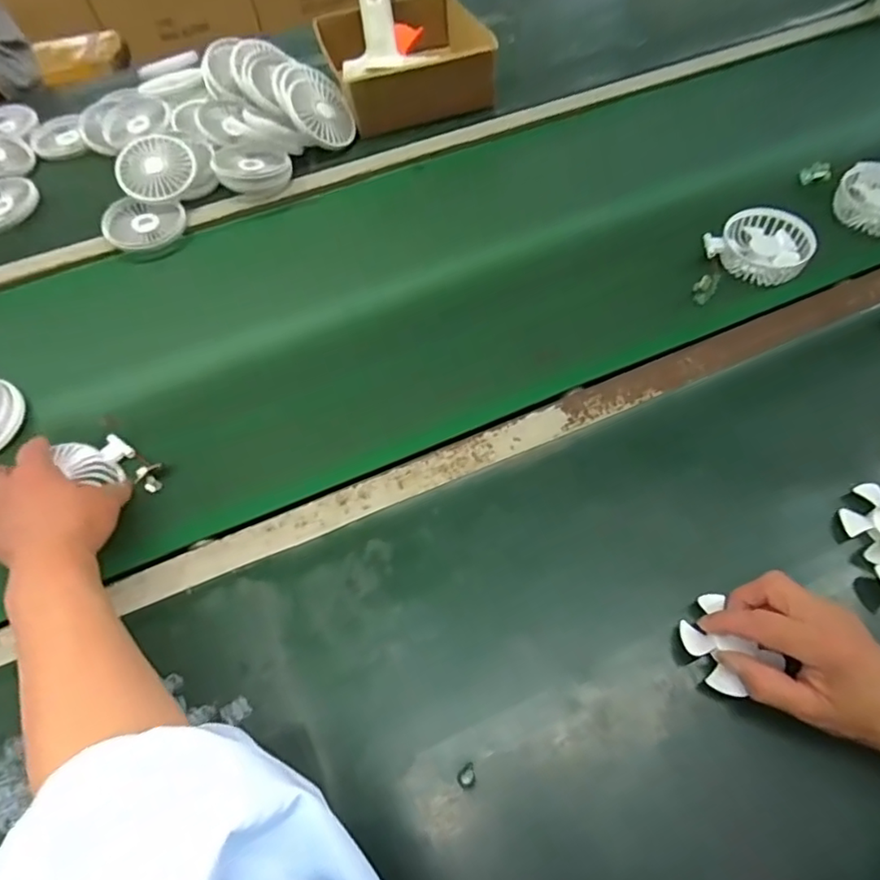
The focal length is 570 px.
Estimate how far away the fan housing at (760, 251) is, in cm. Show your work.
Opposite edges: (703, 245), (817, 245)
Actual size ≈ 12.2 cm
Size in the image = 817 − 703 = 114 px
Distance = focal length × actual size ÷ size in the image = 570 × 12.2 ÷ 114 = 61.0 cm
